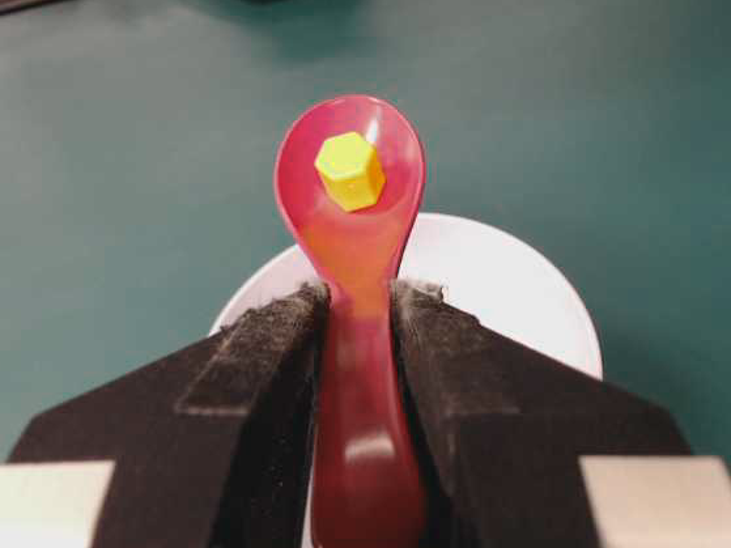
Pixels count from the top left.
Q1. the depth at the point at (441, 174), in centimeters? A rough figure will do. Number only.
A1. 47

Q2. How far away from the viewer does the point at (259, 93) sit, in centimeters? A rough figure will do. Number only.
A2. 54

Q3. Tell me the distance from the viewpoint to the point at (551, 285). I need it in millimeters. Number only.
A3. 328

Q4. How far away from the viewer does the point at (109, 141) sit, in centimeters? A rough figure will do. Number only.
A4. 54

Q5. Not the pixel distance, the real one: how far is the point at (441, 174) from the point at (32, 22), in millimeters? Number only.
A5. 374

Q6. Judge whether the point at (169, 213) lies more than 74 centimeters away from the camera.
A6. No

